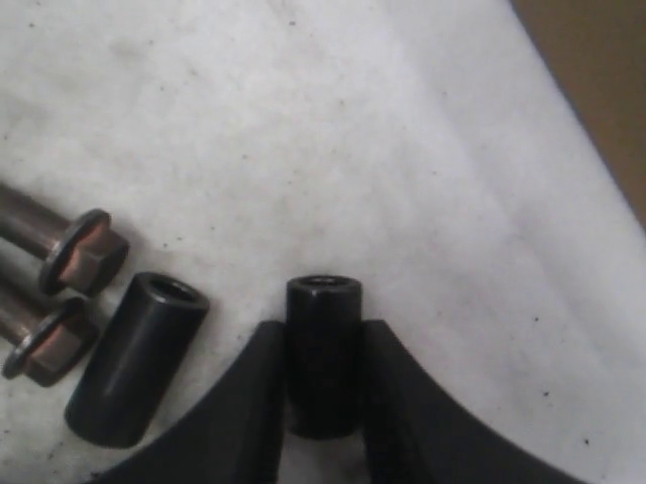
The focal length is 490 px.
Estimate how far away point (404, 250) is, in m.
0.128
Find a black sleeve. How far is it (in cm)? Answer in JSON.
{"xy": [323, 303], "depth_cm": 10.7}
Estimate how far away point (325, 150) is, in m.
0.123
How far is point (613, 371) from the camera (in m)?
0.140
